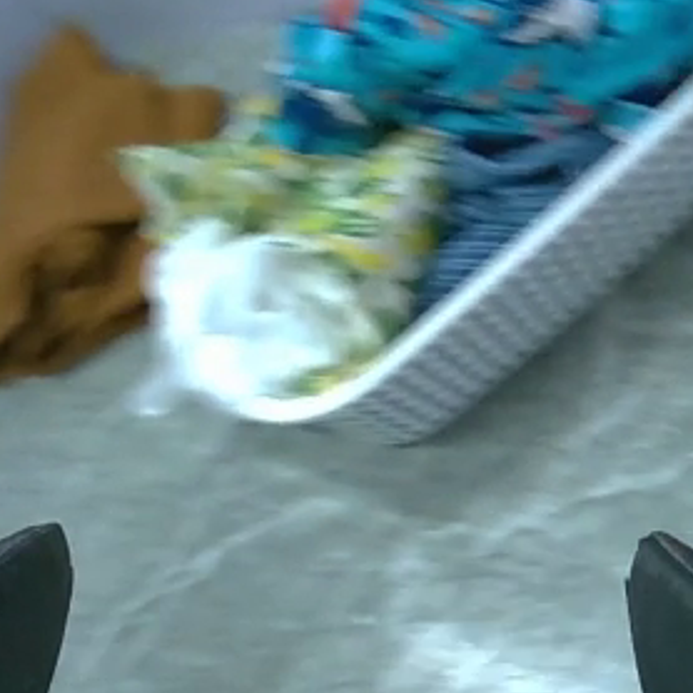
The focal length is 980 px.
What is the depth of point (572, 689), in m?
0.41
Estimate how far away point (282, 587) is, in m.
0.53
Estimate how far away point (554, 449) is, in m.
0.47
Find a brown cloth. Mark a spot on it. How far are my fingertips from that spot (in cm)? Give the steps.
Where the fingertips would meet: pixel (343, 550), depth ≈ 14.9 cm
Brown cloth: pixel (63, 248), depth ≈ 69.3 cm
Forward = object depth − fingertip depth = 69.3 − 14.9 = 54.4 cm
Right of the fingertips ≈ -21.8 cm
Down from the fingertips ≈ -14.7 cm
Straight-line distance = √(forward² + right² + down²) = √(54.4² + (-21.8)² + (-14.7)²) = 60.4 cm
